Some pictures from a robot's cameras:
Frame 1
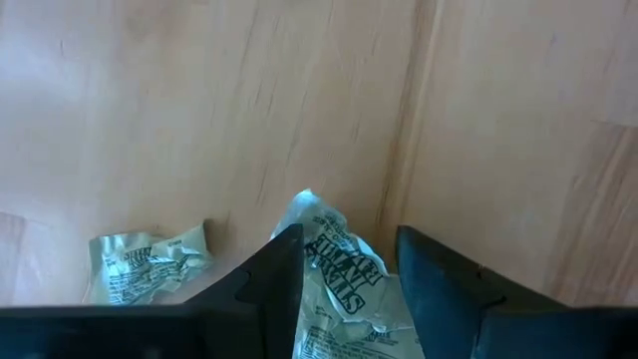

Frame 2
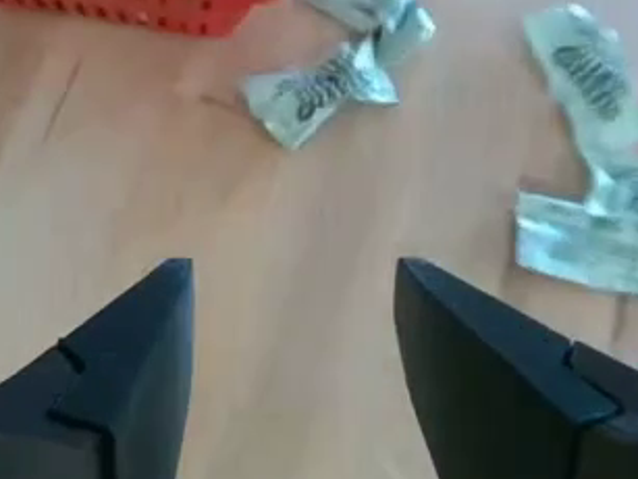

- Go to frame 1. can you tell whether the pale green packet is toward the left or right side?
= left
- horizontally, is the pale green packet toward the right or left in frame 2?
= right
